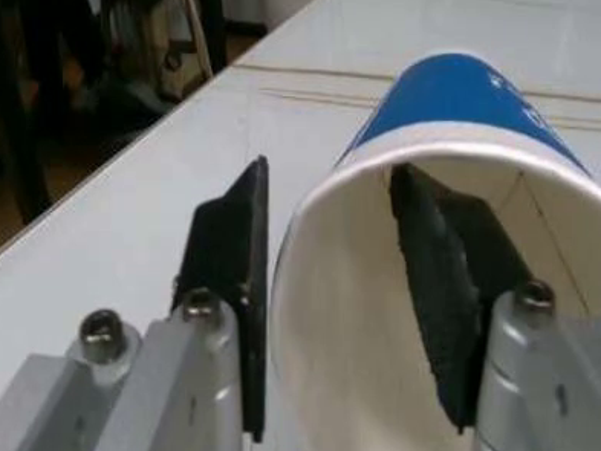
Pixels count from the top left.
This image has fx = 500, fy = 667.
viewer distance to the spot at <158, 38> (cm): 203.9
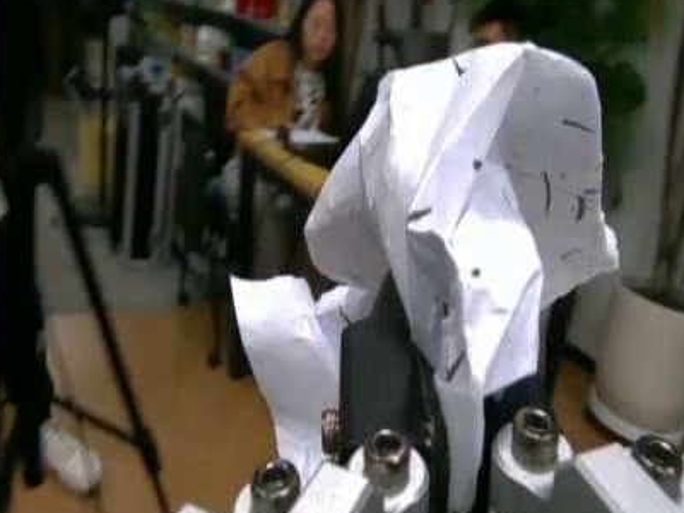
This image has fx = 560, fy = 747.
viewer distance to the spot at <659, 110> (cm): 261.4
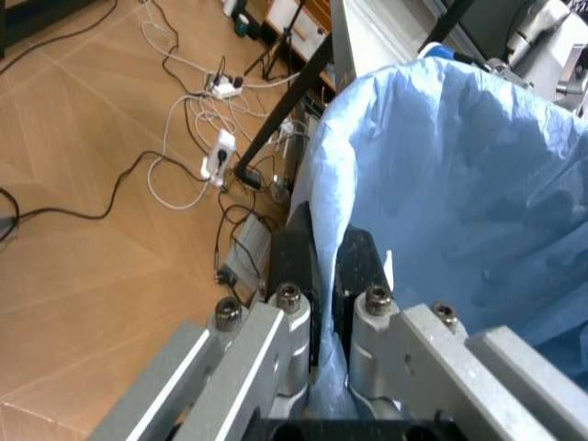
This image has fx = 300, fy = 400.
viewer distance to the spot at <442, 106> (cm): 17.4
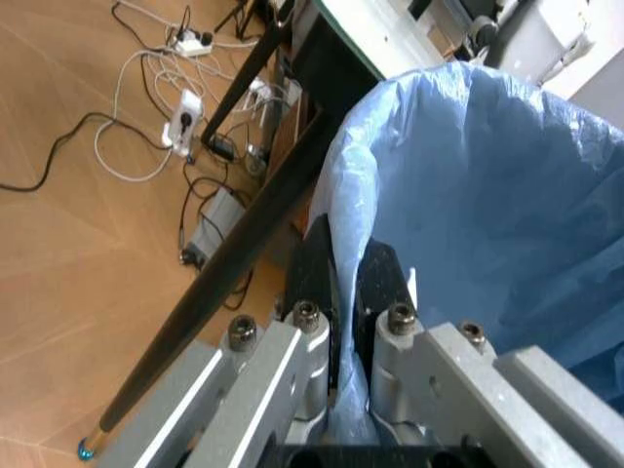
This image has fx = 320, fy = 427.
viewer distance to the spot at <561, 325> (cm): 20.4
